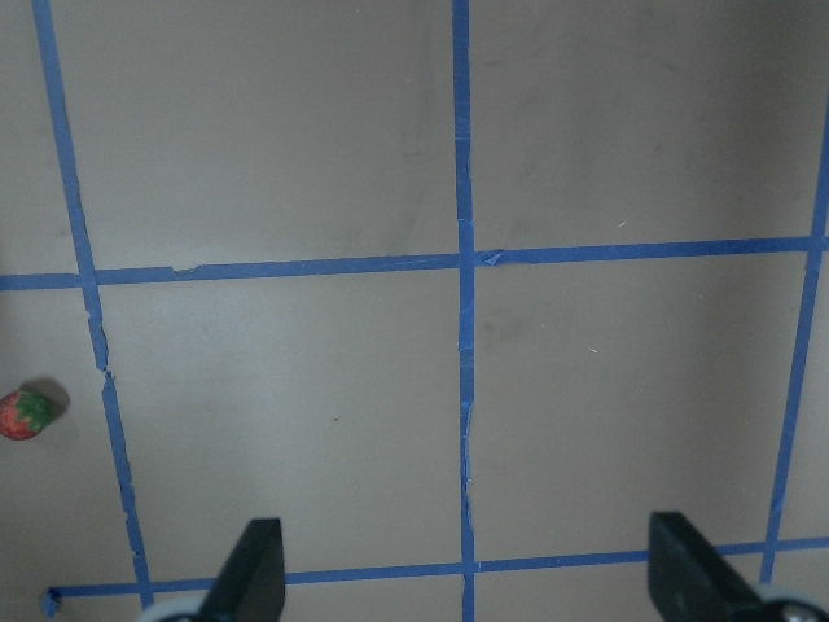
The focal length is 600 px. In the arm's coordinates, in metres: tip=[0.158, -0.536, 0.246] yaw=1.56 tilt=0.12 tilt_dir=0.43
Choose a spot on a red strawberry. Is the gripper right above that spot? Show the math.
Red strawberry: pixel (27, 411)
Going straight down, the gripper lands at: (418, 323)
Error right in the image ≈ -0.251 m
Error up in the image ≈ -0.043 m
Image right, in the arm's axes = (cos(yaw), sin(yaw)) = (cos(1.56), sin(1.56)) = (0.011, 1.000)
Image up, in the arm's axes = (-sin(yaw), cos(yaw)) = (-1.000, 0.011)
Move = error right × image right + error up × image up = -0.251 × (0.011, 1.000) + (-0.043) × (-1.000, 0.011) = (0.040, -0.251) m
Goal = tip + move = (0.158, -0.536) + (0.040, -0.251) = (0.198, -0.787) m
Length of the move = √(0.040² + (-0.251)²) = 0.254 m
Lined up (within 0.02 m)? 0.254 ≥ 0.02, so no
